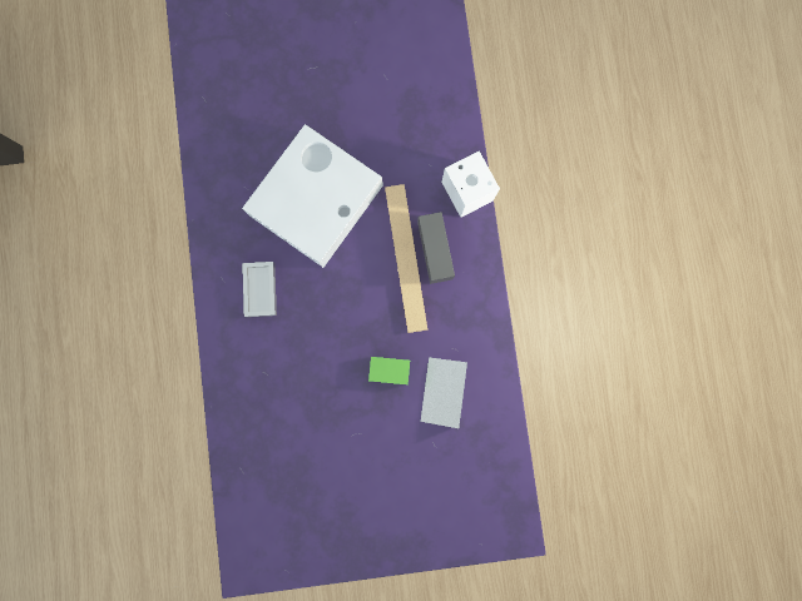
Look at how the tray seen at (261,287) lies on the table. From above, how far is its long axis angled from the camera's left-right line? 87 degrees
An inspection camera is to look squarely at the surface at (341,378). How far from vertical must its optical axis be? 0 degrees
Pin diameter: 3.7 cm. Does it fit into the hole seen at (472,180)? no
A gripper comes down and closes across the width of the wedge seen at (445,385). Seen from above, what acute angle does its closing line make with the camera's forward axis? 82 degrees
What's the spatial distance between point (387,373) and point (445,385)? 9.7 cm
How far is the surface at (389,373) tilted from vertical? 90 degrees
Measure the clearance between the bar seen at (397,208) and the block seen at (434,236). 1.3 cm
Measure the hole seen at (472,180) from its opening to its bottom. 1.1 cm
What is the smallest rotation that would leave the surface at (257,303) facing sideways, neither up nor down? 90 degrees
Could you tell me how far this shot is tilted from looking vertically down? 6 degrees
